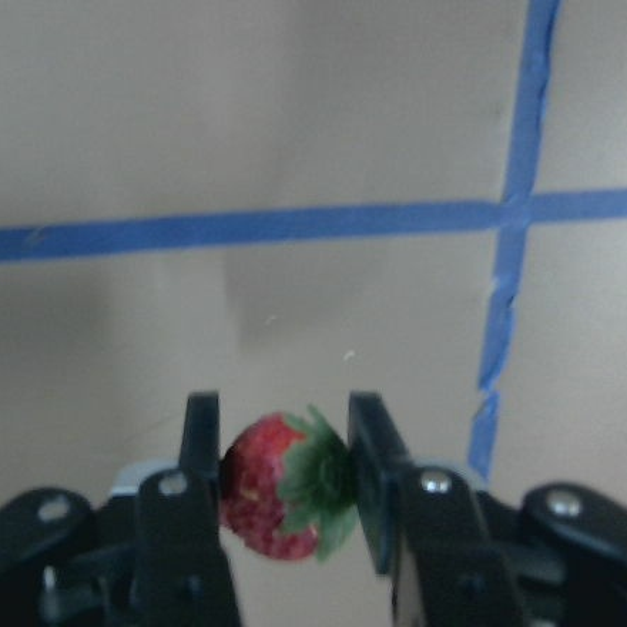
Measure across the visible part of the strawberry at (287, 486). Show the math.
Actual size: about 3.1 cm
Edges: (287, 413), (287, 559)
Size in pixels = 559 - 413 = 146 px
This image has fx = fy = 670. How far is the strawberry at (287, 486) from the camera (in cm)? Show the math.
Depth = focal length * actual size / size in pixels = 670 * 3.1 / 146 = 14.2 cm
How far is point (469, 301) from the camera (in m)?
0.204
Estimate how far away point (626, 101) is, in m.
0.189
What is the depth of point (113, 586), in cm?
10.1
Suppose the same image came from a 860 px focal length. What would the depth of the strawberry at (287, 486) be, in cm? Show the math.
Depth = focal length * actual size / size in pixels = 860 * 3.1 / 146 = 18.3 cm
